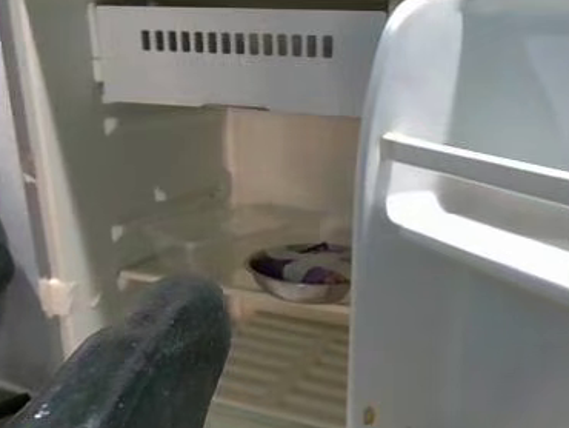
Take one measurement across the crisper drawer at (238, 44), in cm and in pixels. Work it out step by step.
Actual size ≈ 9.2 cm
Opposite edges: (235, 104), (240, 7)
Size in the image = √((240 − 235)² + (104 − 7)²) = 97 px
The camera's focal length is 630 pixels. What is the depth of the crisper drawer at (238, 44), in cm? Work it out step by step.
Depth = focal length × actual size / size in the image = 630 × 9.2 / 97 = 59.8 cm
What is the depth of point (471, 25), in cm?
37.9
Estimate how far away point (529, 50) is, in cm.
36.2
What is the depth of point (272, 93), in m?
0.63
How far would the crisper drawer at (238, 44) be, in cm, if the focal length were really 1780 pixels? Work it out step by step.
Depth = focal length × actual size / size in the image = 1780 × 9.2 / 97 = 168.8 cm
